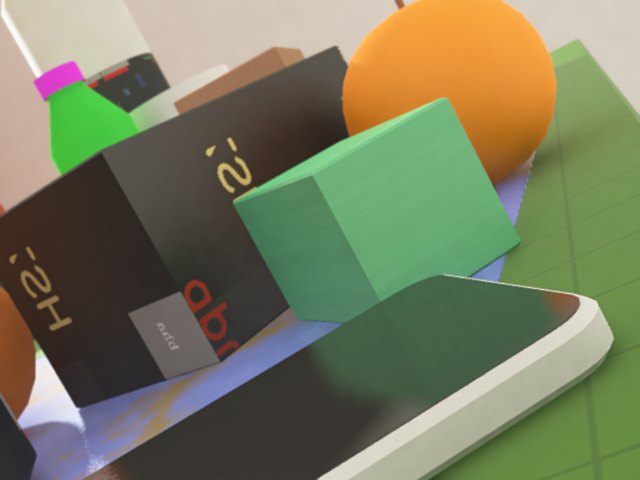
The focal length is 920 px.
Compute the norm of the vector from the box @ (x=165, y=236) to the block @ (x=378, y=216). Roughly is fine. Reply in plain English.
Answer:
Around 8 cm, point to point.
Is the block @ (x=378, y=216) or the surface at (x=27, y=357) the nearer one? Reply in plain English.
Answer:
That would be the block @ (x=378, y=216).
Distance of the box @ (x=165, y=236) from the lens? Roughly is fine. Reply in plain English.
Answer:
About 26 cm.
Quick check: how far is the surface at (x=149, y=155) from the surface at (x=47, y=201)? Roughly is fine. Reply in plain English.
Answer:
Just about 4 cm.
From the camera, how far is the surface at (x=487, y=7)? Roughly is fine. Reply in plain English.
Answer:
Maybe 29 cm.
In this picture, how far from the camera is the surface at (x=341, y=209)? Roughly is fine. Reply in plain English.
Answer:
Maybe 20 cm.
